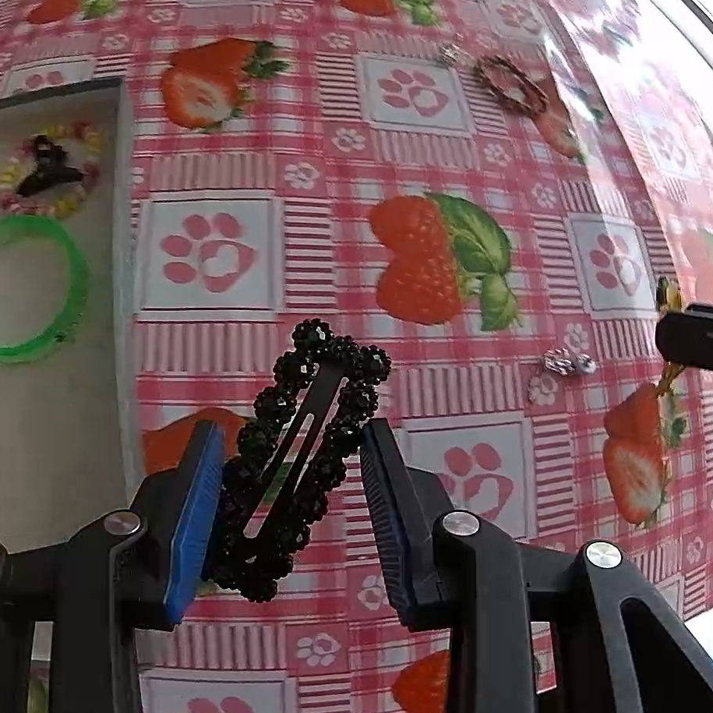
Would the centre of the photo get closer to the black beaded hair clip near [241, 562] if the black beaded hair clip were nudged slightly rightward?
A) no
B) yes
B) yes
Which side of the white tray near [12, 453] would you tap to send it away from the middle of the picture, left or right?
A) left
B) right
B) right
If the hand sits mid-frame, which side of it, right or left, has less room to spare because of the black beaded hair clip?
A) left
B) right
A) left
